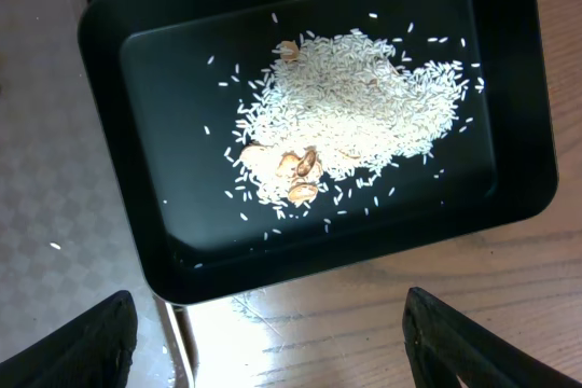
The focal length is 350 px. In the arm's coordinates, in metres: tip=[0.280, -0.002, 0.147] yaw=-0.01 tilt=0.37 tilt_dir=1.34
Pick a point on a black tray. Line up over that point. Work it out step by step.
Black tray: at (150, 41)
Going straight down, the gripper lands at: (244, 226)
Gap right in the picture: about -0.064 m
Gap up in the picture: about 0.126 m
Picture right, in the arm's axes = (cos(yaw), sin(yaw)) = (cos(-0.01), sin(-0.01)) = (1.000, -0.010)
Picture up, in the arm's axes = (-sin(yaw), cos(yaw)) = (0.010, 1.000)
Move = gap right * picture right + gap up * picture up = -0.064 * (1.000, -0.010) + 0.126 * (0.010, 1.000) = (-0.063, 0.127) m
Target = tip + move = (0.280, -0.002) + (-0.063, 0.127) = (0.217, 0.125) m
Distance to move = sqrt((-0.063)^2 + 0.127^2) = 0.142 m
Lined up to begin with (within 0.02 m)? 0.142 >= 0.02, so no
